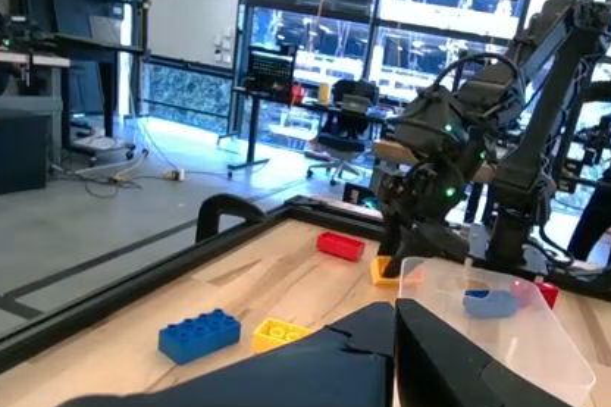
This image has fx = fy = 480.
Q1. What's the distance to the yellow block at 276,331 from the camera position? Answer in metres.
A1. The yellow block at 276,331 sits about 0.435 m away.

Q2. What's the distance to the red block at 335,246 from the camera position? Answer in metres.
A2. The red block at 335,246 sits about 0.698 m away.

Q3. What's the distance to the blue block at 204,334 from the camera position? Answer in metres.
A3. The blue block at 204,334 sits about 0.413 m away.

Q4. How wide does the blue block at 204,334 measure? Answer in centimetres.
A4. 3.5 cm or so.

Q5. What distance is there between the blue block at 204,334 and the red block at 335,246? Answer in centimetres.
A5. It comes to 31.3 cm.

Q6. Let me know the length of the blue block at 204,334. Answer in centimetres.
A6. It measures roughly 7.0 cm.

